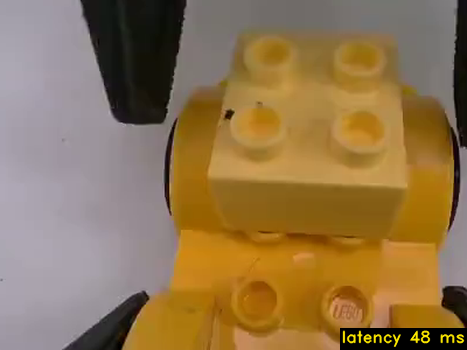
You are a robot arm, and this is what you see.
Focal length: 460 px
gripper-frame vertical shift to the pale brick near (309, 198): up: 0.03 metres
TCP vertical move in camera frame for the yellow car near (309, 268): up
